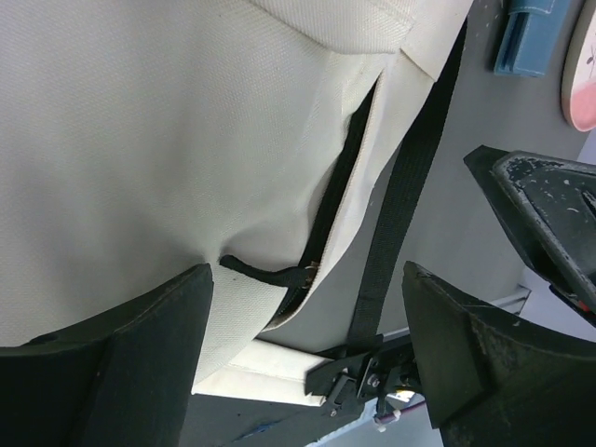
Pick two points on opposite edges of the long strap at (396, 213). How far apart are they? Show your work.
Physical span ≈ 25.7 cm
Endpoints: (353, 350), (444, 67)
Span in the image = √((444 − 353)² + (350 − 67)²) = 297 px
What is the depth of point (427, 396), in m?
0.12
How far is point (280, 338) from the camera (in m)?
0.28
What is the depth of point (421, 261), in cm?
36.4
